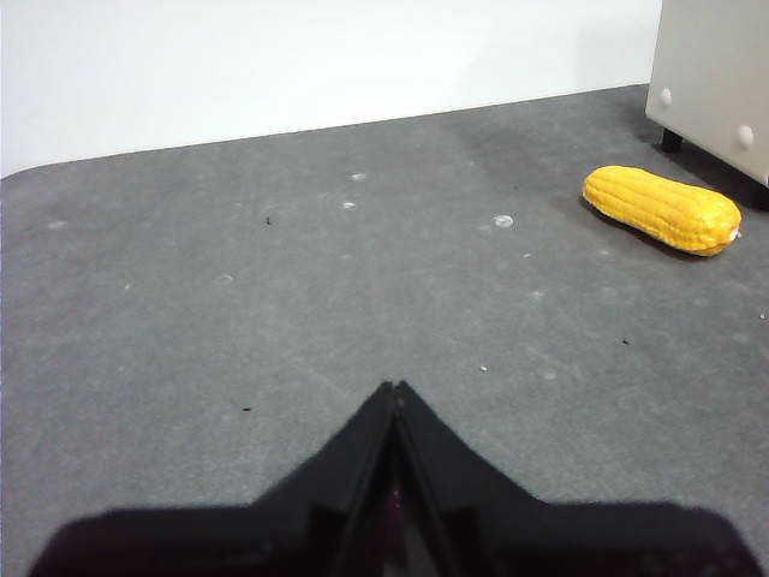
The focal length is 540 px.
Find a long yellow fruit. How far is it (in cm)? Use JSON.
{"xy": [692, 219], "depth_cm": 36.6}
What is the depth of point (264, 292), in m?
0.40
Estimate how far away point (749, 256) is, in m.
0.38
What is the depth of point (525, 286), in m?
0.38
